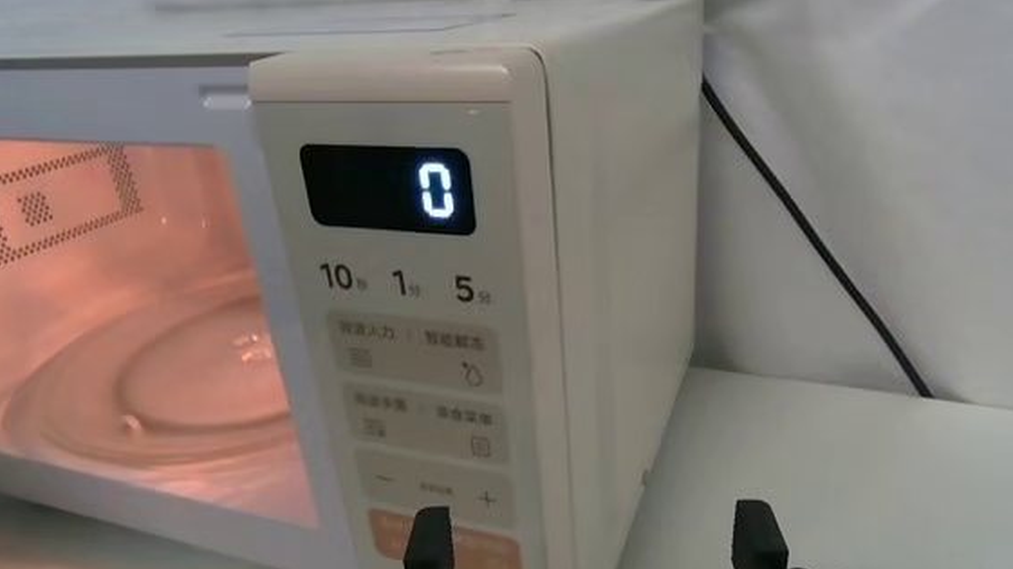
Measure the width of the display at column 362, row 186 from the image. (in centimetres)
2.3 centimetres.
depth from camera for the button at column 408, row 483
(in centimetres)
24.0 centimetres.
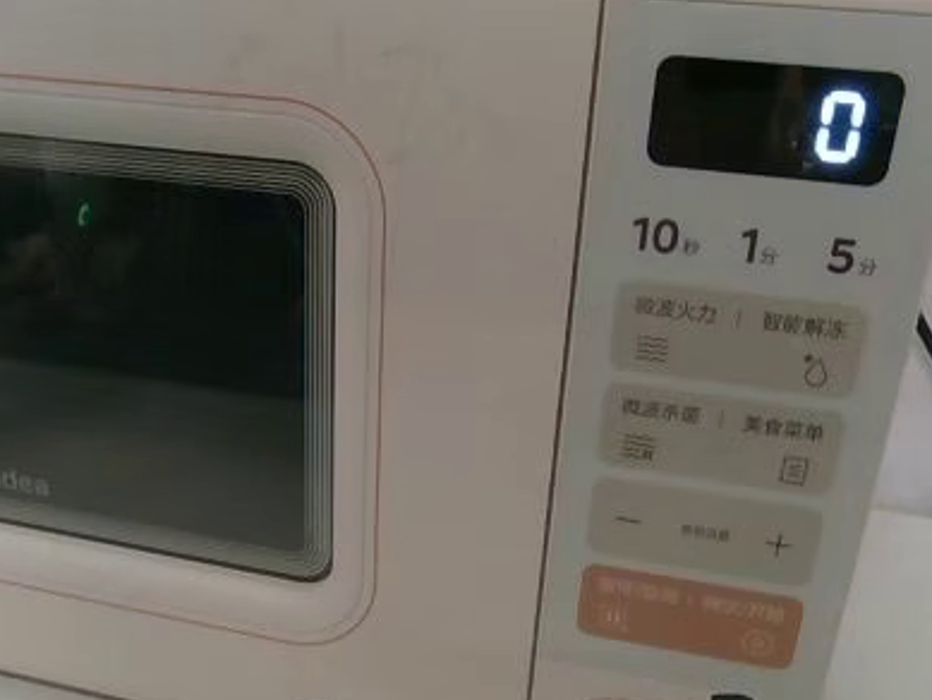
depth from camera for the display at column 772, row 121
(in centimetres)
20.8 centimetres.
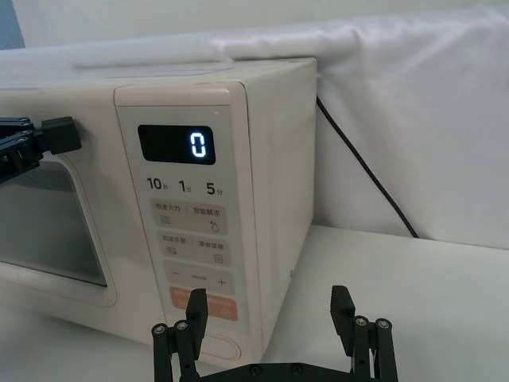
depth from camera for the display at column 165, row 143
(in centimetres)
19.5 centimetres.
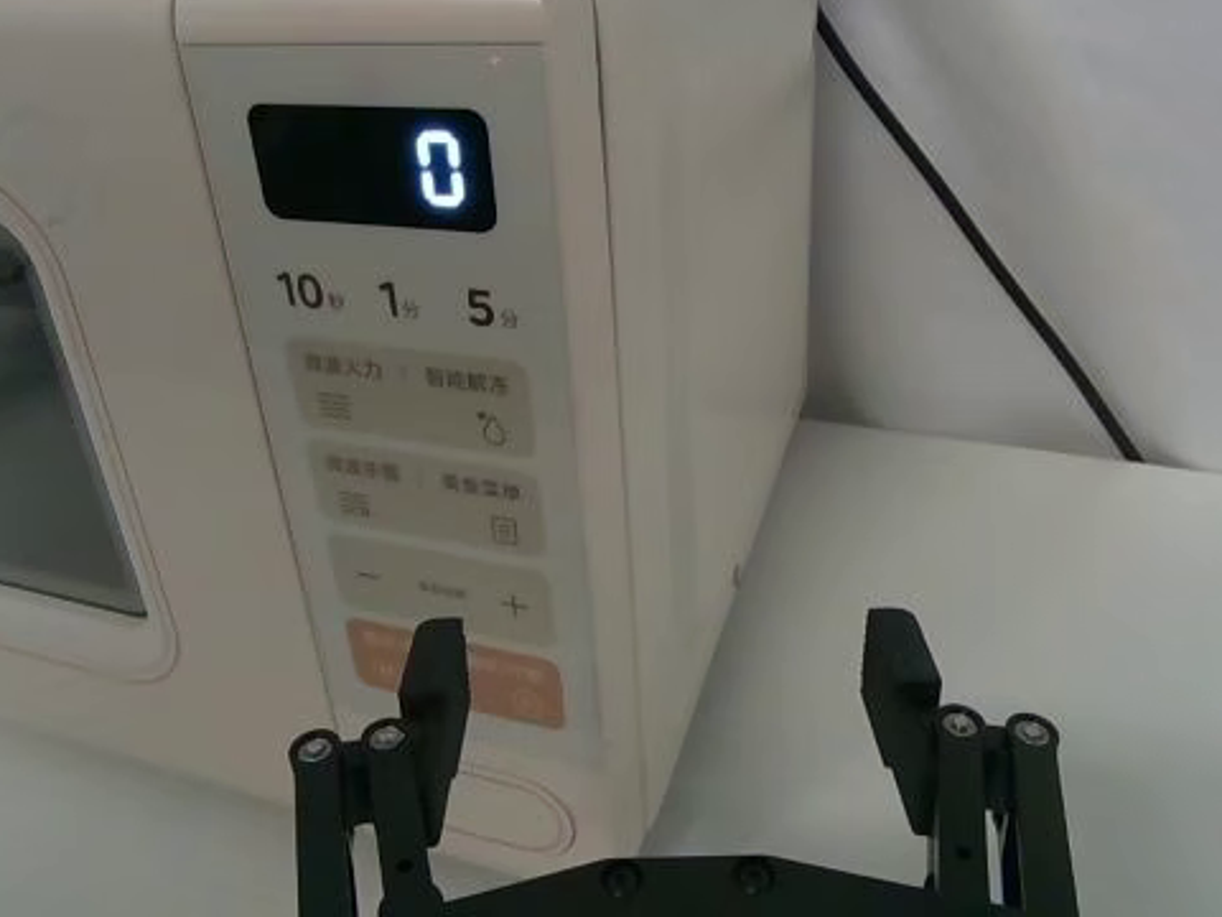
depth from camera for the button at column 502, row 599
(in centimetres)
23.2 centimetres.
